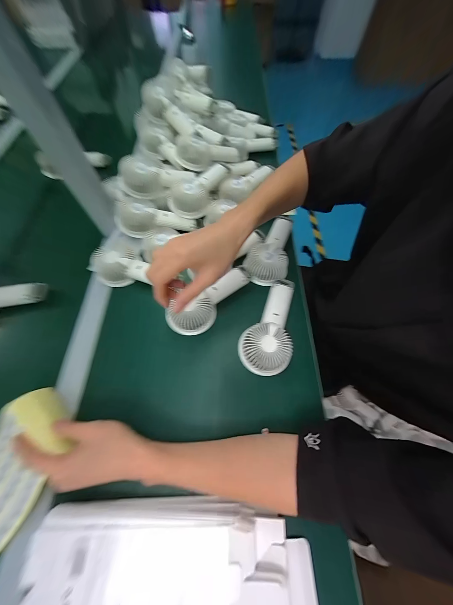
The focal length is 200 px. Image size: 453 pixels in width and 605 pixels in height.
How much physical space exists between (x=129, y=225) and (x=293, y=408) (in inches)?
18.06

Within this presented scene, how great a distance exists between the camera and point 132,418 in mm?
290

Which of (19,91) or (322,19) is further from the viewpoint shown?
(322,19)

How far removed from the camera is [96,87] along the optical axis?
103.0 cm

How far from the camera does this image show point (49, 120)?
0.904 feet

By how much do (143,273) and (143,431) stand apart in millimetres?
268

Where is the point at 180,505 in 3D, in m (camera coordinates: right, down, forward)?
(-0.060, 0.267, 0.264)

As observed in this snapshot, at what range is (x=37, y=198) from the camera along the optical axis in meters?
0.428

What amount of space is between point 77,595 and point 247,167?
0.788 m

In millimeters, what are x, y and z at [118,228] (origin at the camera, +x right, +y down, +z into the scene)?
(-229, -157, 426)

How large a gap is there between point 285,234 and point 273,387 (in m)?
0.310

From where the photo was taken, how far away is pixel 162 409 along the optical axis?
0.304 metres

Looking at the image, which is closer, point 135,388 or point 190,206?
point 135,388

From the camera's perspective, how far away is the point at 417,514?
0.551 feet

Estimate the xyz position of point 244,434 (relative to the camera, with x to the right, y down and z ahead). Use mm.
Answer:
(27, 195, 297)

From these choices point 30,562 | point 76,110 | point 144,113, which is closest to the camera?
point 30,562

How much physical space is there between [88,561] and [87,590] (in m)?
0.022

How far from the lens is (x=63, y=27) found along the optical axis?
843 millimetres

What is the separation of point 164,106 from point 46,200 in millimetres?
356

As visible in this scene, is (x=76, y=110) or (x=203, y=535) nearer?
(x=203, y=535)

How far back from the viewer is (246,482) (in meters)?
0.238

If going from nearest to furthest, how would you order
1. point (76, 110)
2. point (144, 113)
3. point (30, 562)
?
1. point (30, 562)
2. point (144, 113)
3. point (76, 110)

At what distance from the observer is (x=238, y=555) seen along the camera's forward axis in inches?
9.10
